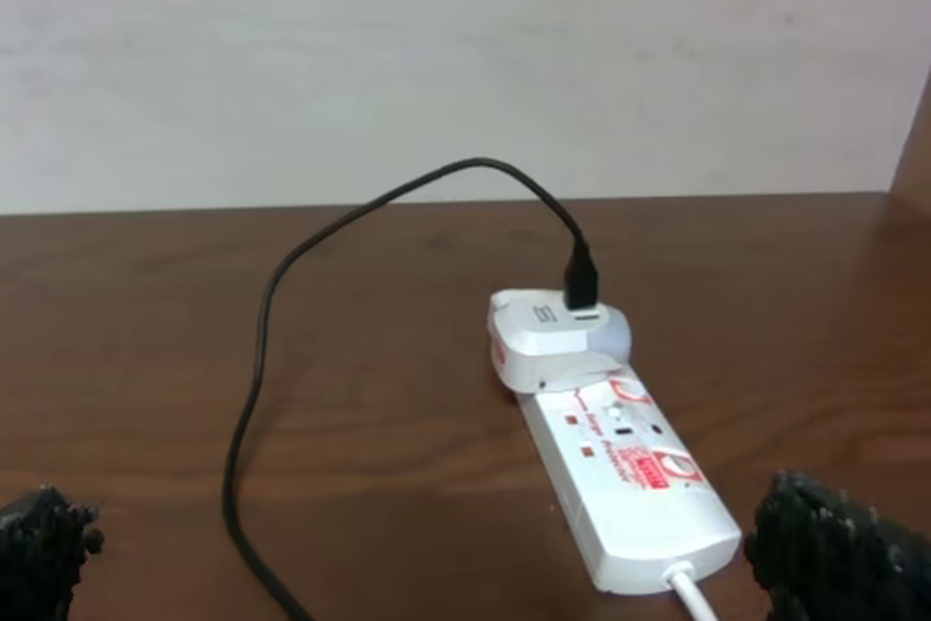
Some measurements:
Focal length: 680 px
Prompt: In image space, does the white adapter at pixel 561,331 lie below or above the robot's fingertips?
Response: The white adapter at pixel 561,331 appears above the robot's fingertips in the photo.

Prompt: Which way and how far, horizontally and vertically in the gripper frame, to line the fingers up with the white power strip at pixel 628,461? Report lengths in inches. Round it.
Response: It's 4 in right and 5 in down.

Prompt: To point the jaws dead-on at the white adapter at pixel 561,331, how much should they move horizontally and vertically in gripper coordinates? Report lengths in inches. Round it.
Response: Go 3 in right and 3 in down.

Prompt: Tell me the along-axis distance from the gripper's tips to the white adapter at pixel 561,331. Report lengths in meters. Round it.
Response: 0.24 m from the fingertips.

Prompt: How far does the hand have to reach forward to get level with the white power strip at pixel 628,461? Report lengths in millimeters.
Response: About 181 mm, forward only.

